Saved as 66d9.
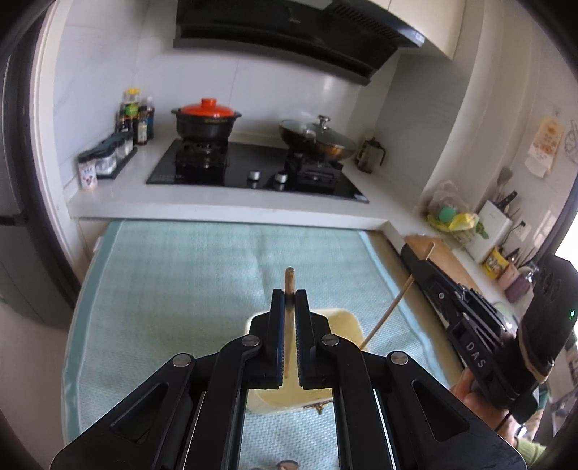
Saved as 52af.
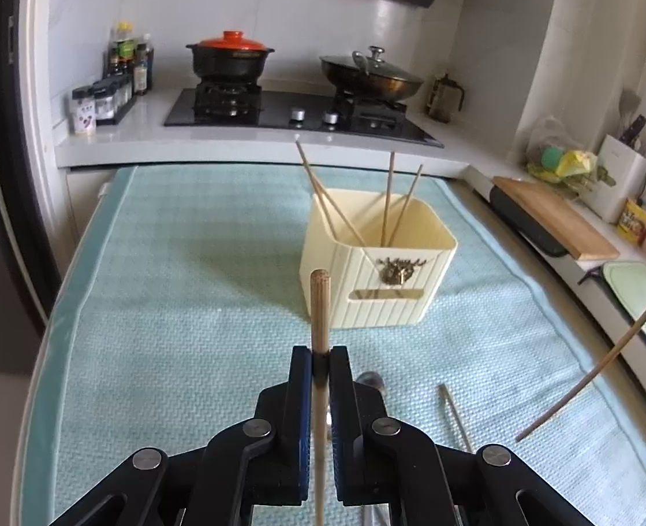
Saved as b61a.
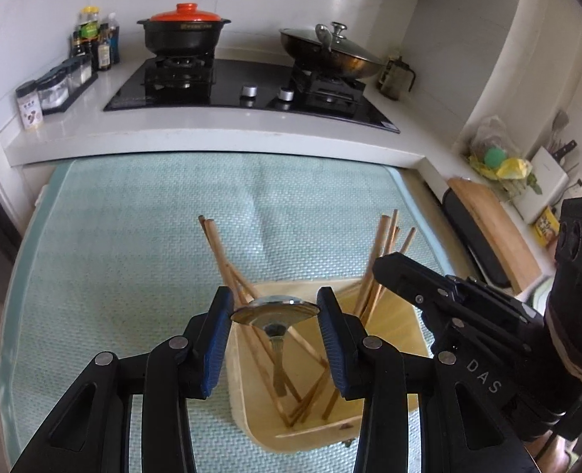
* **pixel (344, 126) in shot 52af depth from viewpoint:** 91 centimeters
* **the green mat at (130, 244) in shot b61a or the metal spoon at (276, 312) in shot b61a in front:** the metal spoon
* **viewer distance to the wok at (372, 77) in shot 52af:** 86 centimeters
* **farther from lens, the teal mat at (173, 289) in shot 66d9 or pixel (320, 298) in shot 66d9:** pixel (320, 298) in shot 66d9
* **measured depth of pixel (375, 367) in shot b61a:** 7 centimeters
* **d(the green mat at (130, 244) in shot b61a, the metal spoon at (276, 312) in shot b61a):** 29 centimeters
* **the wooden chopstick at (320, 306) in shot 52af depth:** 14 centimeters
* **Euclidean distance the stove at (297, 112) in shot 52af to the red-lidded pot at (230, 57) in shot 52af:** 23 centimeters
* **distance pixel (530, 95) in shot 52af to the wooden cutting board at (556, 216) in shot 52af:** 47 centimeters
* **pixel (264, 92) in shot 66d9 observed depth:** 85 centimeters
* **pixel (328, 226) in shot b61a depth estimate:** 43 centimeters
